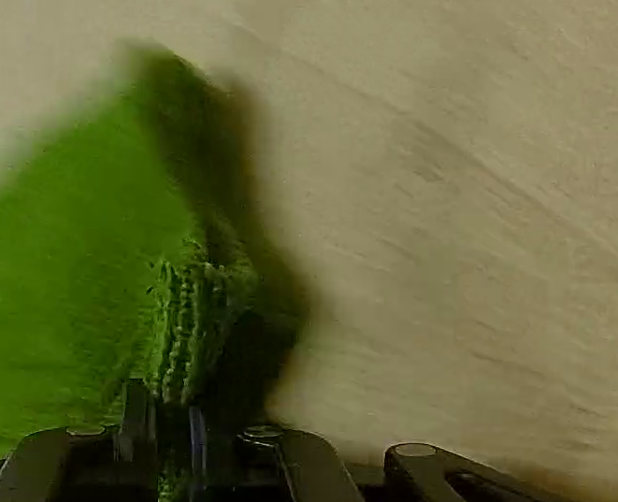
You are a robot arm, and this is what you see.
Quick one: depth of pixel <572, 116>? Write numbers in words.
Answer: Twelve centimetres.
Could you tell me how far apart pixel <253, 171> and pixel <392, 21> really are? Write numbers in words.
Answer: Six centimetres.
the depth at pixel <253, 171>? Write numbers in words.
Answer: Twenty centimetres.
Quick one: pixel <517, 328> nearer the lens than pixel <399, 84>? True or false?
Answer: True.
Tell me the distance between pixel <517, 328> and pixel <329, 205>. Write numbers in words.
Answer: Seven centimetres.
How far is pixel <392, 21> from me, looking through this camera? Write numbers in words.
Answer: Eighteen centimetres.
Pixel <329, 205> and pixel <17, 76>: which is further from the camera?
Answer: Pixel <17, 76>.
